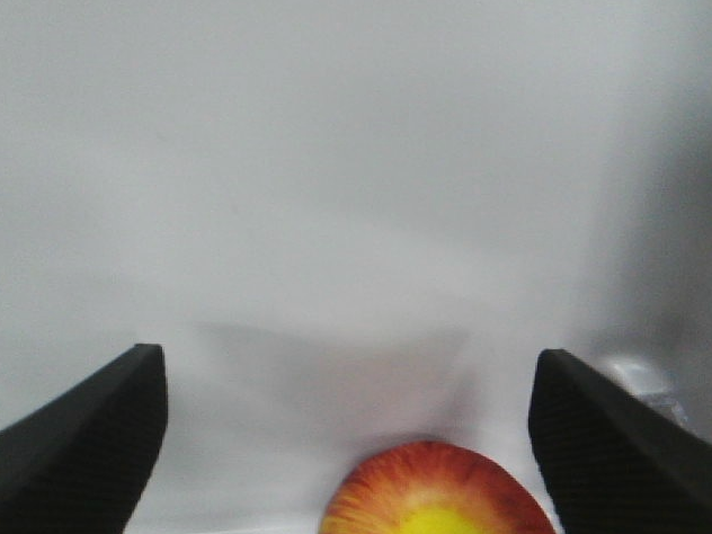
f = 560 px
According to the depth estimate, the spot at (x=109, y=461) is 95 millimeters from the camera.
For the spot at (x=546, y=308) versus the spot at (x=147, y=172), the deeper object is the spot at (x=546, y=308).
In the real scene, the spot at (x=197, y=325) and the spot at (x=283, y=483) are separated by 72 millimeters, point to point.
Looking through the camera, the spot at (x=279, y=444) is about 205 millimeters away.
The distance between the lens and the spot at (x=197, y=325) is 184 millimeters.
